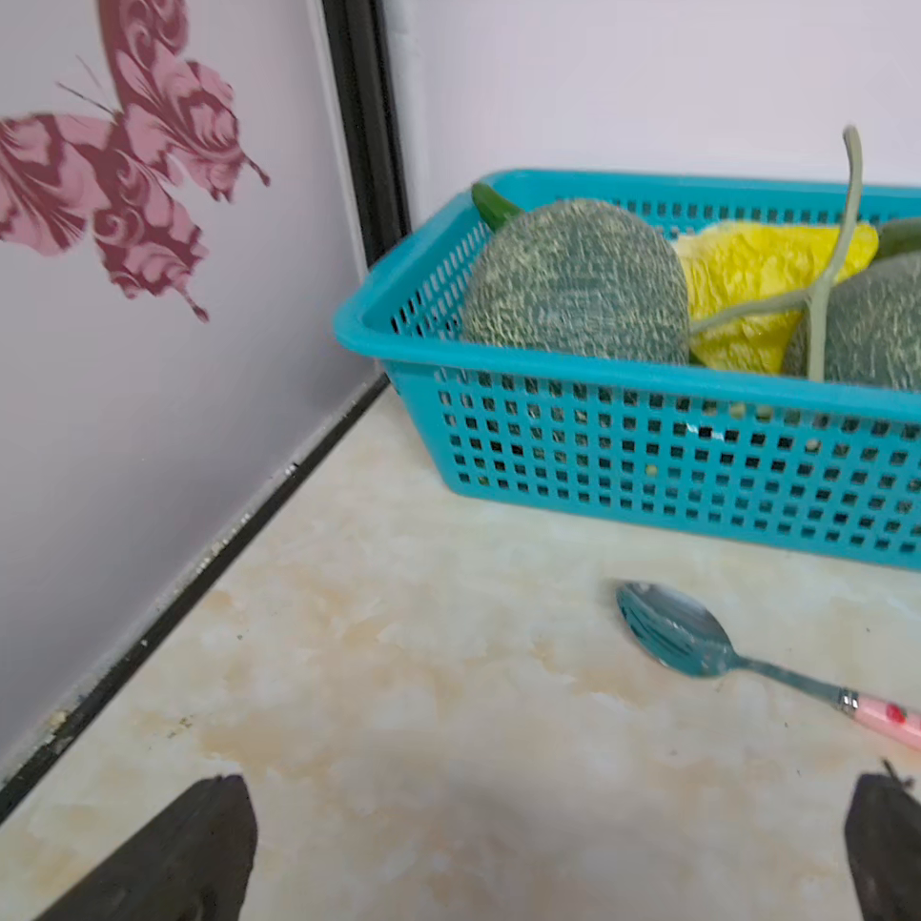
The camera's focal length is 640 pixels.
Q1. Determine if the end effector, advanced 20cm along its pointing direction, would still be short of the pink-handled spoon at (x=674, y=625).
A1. No.

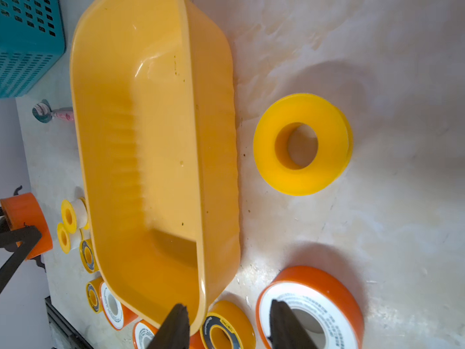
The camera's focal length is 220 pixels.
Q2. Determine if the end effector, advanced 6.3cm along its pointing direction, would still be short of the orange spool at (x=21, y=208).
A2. Yes.

